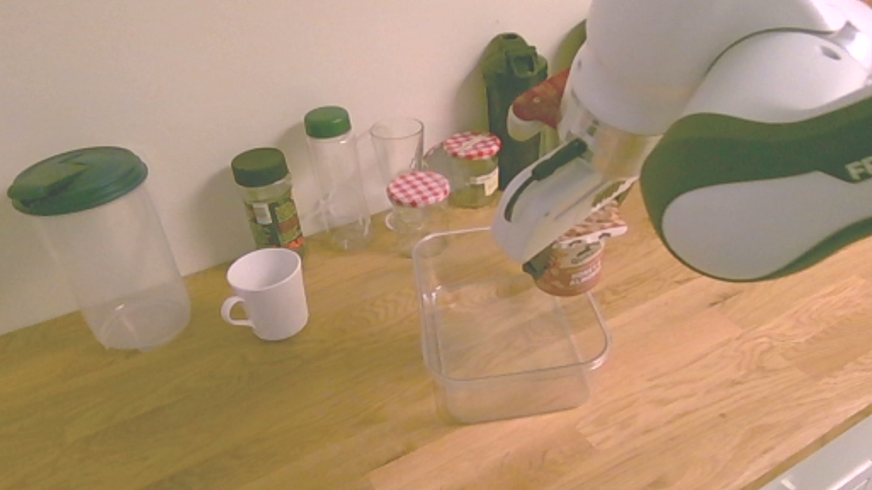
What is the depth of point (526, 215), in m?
0.47
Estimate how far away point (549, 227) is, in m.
0.50
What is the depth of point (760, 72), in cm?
34.0
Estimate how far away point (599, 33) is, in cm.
39.2
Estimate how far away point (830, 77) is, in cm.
33.3
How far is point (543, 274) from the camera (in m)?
0.62
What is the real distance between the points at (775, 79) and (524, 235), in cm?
19.9
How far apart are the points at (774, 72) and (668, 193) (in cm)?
7.8
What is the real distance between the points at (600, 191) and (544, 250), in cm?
7.3
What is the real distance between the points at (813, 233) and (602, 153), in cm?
16.9
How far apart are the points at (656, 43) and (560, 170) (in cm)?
12.0
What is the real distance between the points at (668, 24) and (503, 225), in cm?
18.5
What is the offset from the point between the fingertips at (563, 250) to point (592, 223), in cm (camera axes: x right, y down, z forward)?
2.8, -2.6, 0.2
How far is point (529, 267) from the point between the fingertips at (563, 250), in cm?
4.4
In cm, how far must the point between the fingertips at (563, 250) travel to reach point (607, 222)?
5.0
